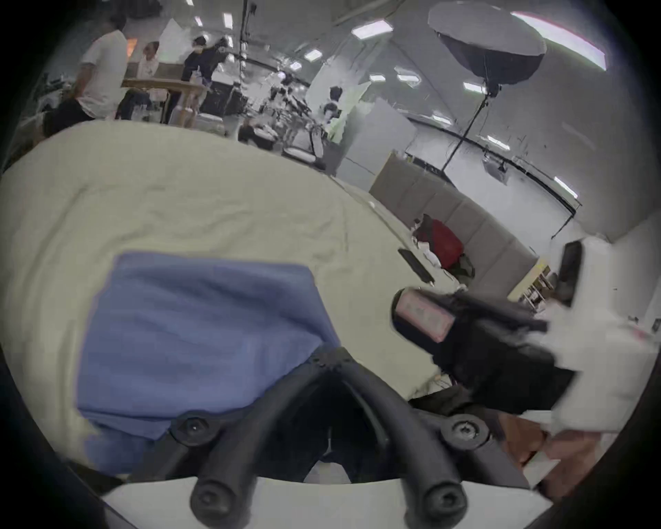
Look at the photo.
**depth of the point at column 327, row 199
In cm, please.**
68 centimeters

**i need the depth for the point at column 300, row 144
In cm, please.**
324 centimeters

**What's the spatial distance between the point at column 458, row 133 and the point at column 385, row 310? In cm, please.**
815 centimeters

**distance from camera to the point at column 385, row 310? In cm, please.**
33 centimeters

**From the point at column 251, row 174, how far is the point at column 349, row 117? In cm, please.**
362 centimeters

